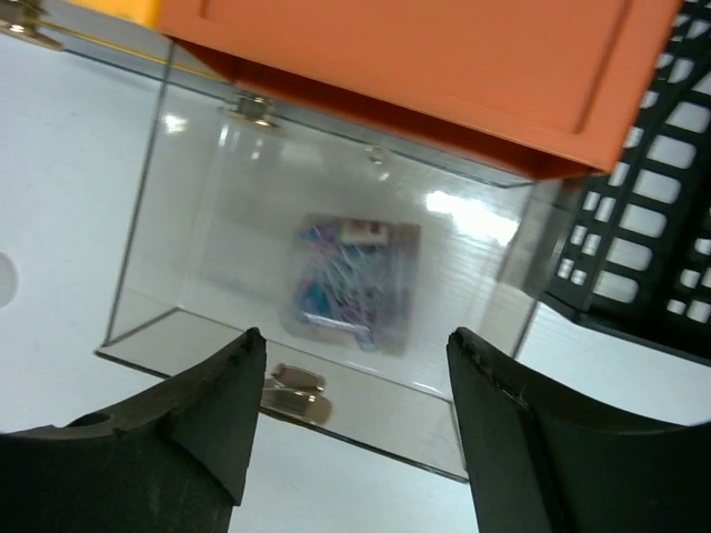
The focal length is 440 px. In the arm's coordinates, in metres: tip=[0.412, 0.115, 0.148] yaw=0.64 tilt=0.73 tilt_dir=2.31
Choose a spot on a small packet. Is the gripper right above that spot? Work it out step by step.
Small packet: pixel (353, 288)
Where the gripper would land: (376, 275)
Error right in the picture ≈ -0.016 m
Error up in the picture ≈ -0.009 m
Picture right, in the arm's axes = (cos(yaw), sin(yaw)) = (cos(0.64), sin(0.64)) = (0.802, 0.597)
Picture up, in the arm's axes = (-sin(yaw), cos(yaw)) = (-0.597, 0.802)
Move = error right × picture right + error up × picture up = -0.016 × (0.802, 0.597) + (-0.009) × (-0.597, 0.802) = (-0.007, -0.017) m
Target = tip + move = (0.412, 0.115) + (-0.007, -0.017) = (0.405, 0.098) m
Length of the move = √((-0.007)² + (-0.017)²) = 0.018 m
Lined up (within 0.02 m)? 0.018 < 0.02, so yes
